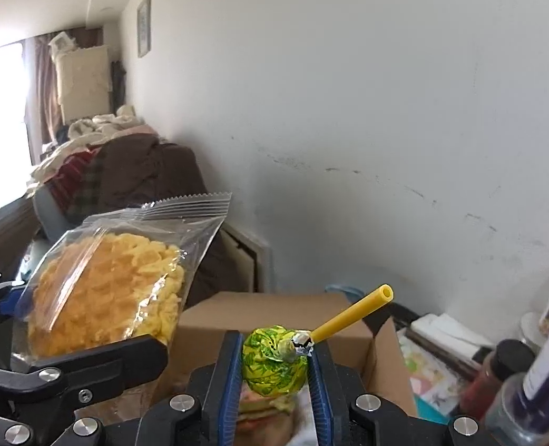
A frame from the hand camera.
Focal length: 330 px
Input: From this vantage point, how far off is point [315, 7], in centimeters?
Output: About 55.8 centimeters.
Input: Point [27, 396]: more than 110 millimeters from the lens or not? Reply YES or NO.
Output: NO.
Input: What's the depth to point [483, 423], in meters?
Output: About 0.222 meters.
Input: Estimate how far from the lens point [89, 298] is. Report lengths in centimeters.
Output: About 12.0 centimeters.
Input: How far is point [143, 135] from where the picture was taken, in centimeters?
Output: About 82.7 centimeters.
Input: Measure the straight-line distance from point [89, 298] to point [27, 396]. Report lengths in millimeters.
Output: About 63 millimeters.
